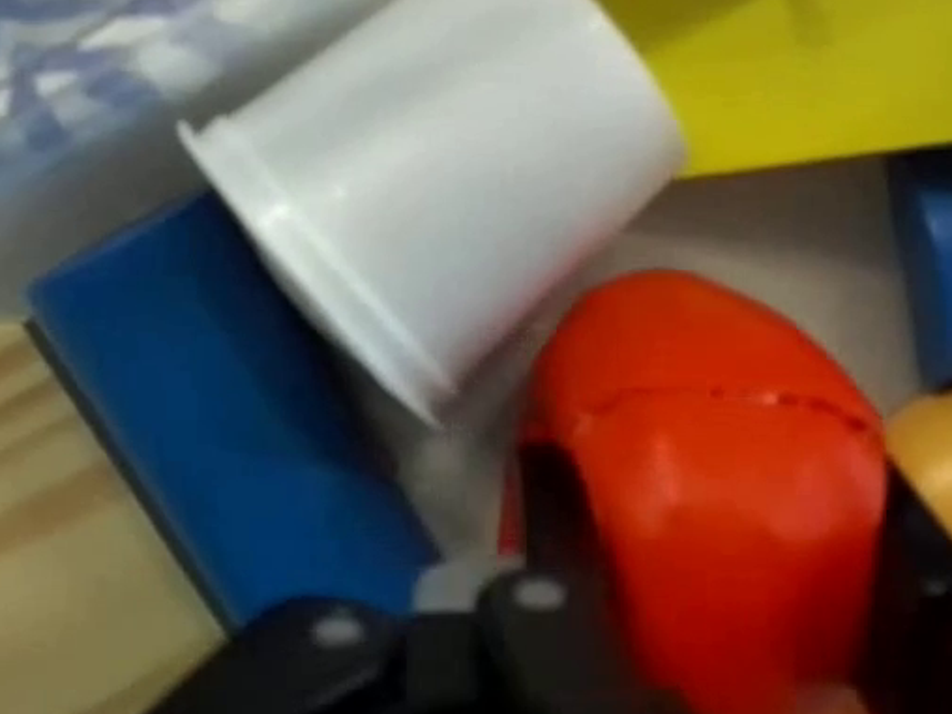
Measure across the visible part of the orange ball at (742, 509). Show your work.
True span ≈ 5.8 cm
Edges: (622, 278), (846, 708)
Span in pixels = √((846 - 622)² + (708 - 278)²) = 485 px
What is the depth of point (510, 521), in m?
0.187
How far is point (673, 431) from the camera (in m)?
0.147
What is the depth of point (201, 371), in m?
0.172
